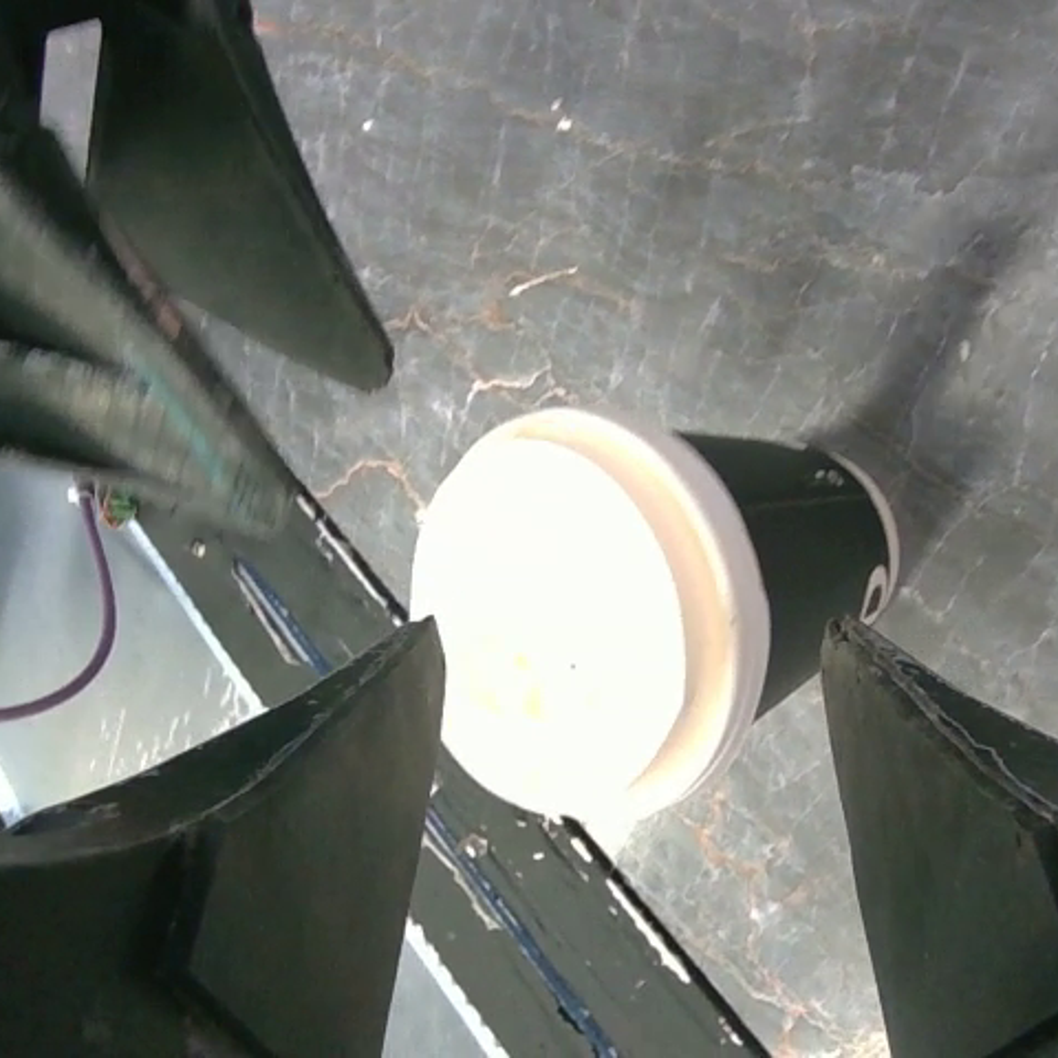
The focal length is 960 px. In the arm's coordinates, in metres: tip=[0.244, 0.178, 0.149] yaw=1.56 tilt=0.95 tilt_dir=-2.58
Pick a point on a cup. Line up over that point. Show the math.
Cup: at (642, 560)
Spot straight below the gripper: (755, 599)
Offset right in the picture: about -0.016 m
Offset up in the picture: about 0.008 m
Picture right, in the arm's axes = (cos(yaw), sin(yaw)) = (cos(1.56), sin(1.56)) = (0.011, 1.000)
Picture up, in the arm's axes = (-sin(yaw), cos(yaw)) = (-1.000, 0.011)
Move = offset right * picture right + offset up * picture up = -0.016 * (0.011, 1.000) + 0.008 * (-1.000, 0.011) = (-0.008, -0.016) m
Goal = tip + move = (0.244, 0.178) + (-0.008, -0.016) = (0.236, 0.162) m
Distance to move = sqrt((-0.008)^2 + (-0.016)^2) = 0.018 m
Already lined up (within 0.02 m)? 0.018 < 0.02, so yes
